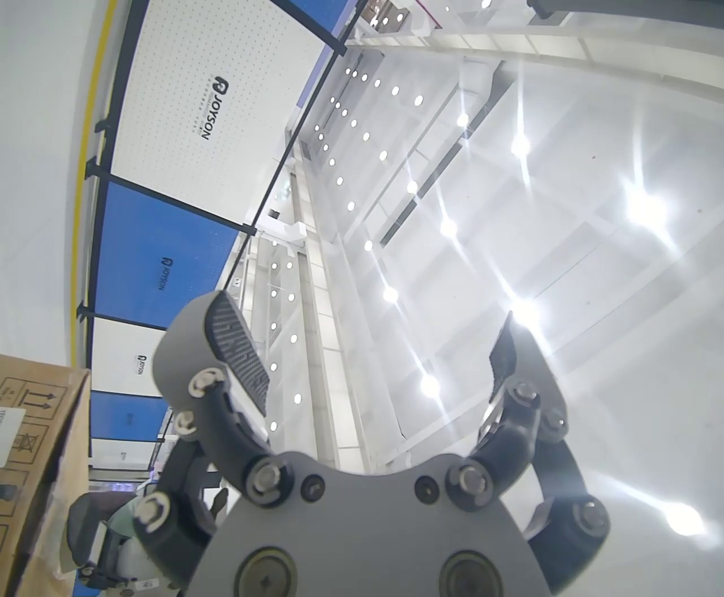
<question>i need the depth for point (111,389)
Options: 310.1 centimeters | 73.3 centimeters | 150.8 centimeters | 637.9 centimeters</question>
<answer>310.1 centimeters</answer>
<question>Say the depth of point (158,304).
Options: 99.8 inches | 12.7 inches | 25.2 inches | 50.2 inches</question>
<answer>99.8 inches</answer>
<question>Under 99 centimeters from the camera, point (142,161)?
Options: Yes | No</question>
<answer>No</answer>
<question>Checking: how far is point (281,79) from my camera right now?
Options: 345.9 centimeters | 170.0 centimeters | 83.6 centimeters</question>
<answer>170.0 centimeters</answer>
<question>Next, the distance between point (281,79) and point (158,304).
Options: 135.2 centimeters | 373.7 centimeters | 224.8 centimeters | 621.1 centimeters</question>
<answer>224.8 centimeters</answer>
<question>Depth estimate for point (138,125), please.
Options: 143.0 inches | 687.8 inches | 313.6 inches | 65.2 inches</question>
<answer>65.2 inches</answer>
